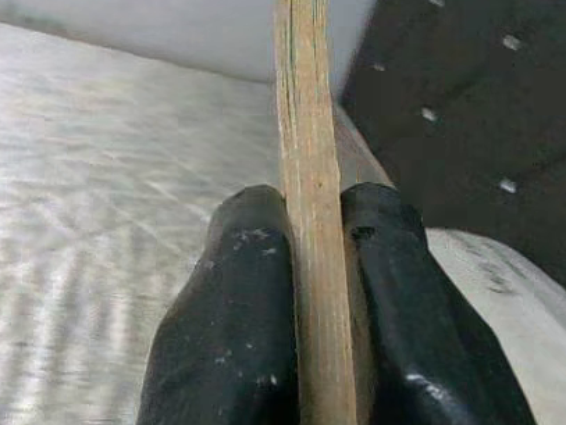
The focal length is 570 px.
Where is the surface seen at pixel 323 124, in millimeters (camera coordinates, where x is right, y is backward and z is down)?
(7, -96, -15)

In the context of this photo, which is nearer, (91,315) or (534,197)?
(91,315)

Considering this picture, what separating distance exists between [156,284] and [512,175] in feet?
1.682

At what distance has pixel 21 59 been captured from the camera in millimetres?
1072

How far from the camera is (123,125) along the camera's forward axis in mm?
974

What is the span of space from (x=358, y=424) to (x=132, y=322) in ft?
1.932

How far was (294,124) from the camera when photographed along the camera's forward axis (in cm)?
9.6

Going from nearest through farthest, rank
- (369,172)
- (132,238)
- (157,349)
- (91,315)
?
(157,349) < (91,315) < (132,238) < (369,172)

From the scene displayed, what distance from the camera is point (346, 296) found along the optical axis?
0.254 feet

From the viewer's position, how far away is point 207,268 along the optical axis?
2.92 inches

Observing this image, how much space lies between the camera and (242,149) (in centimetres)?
103.5

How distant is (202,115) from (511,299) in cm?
71.0

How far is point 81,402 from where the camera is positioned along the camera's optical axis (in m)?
0.527

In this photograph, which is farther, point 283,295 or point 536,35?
point 536,35

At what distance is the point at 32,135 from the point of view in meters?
0.863

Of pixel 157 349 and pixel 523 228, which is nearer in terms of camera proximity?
pixel 157 349

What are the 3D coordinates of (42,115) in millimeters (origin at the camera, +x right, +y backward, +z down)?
(-397, -918, -159)

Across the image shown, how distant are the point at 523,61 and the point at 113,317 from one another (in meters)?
0.662

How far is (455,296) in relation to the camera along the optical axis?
2.81 inches

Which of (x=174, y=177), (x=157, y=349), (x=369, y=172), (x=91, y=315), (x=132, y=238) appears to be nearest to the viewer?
(x=157, y=349)

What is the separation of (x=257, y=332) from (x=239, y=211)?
0.086 feet

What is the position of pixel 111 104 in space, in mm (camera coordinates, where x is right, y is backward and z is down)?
(-315, -1025, -198)

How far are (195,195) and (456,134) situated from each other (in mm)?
440
